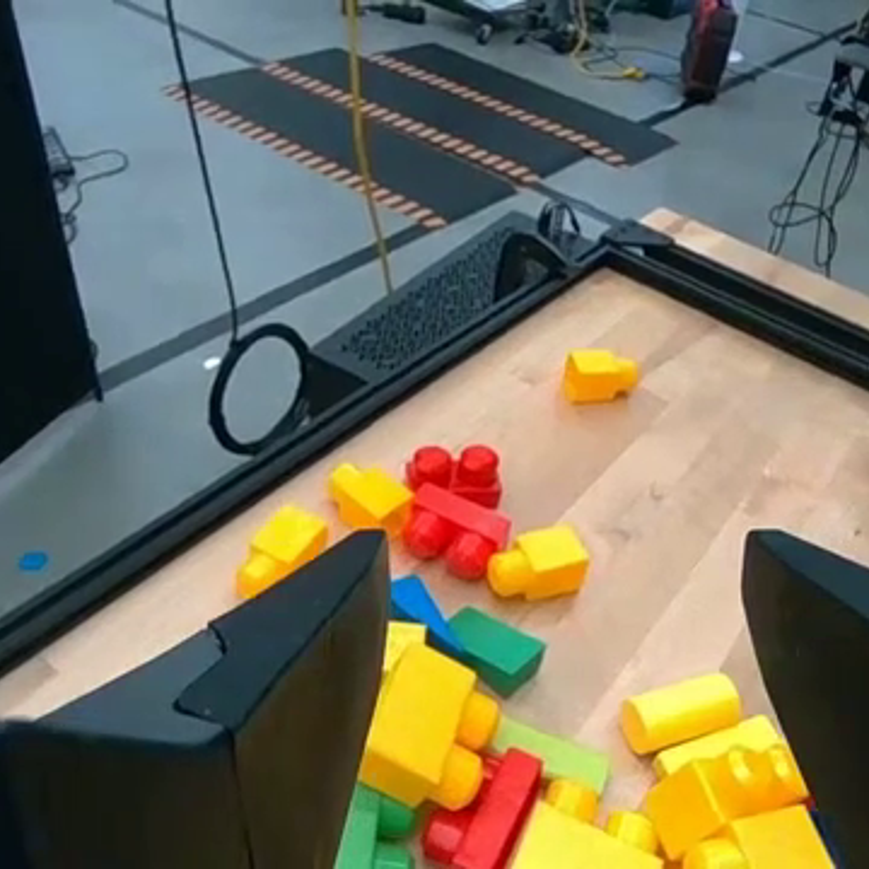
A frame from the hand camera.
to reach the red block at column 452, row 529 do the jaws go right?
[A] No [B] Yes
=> A
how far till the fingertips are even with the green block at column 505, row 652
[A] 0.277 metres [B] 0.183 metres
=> A
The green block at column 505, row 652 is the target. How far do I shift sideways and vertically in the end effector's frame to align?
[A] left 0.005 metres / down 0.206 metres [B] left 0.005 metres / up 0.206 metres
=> A
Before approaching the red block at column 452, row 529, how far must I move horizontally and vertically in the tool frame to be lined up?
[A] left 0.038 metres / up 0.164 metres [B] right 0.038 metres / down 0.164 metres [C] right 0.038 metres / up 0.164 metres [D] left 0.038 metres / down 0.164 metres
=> D
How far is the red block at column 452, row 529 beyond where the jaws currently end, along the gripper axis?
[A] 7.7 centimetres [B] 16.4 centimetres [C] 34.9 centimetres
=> C
